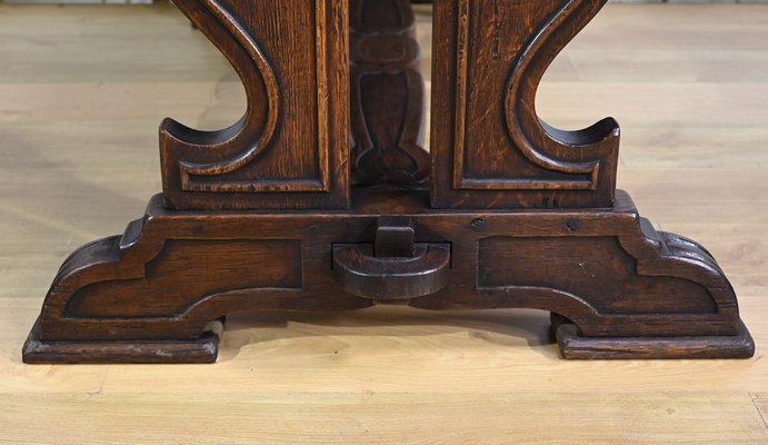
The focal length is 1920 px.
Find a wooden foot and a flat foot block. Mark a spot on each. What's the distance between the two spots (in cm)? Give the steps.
Wooden foot: pixel (464, 274), depth ≈ 182.5 cm
Flat foot block: pixel (651, 345), depth ≈ 184.6 cm
Offset in the image plane ≈ 19.4 cm
Depth offset = 184.6 - 182.5 = 2.1 cm
Total distance = sqrt(offset in the image plane^2 + depth offset^2) = sqrt(19.4^2 + 2.1^2) = 19.5 cm
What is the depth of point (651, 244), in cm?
181.4
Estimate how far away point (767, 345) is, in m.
1.876
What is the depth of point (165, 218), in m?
1.792
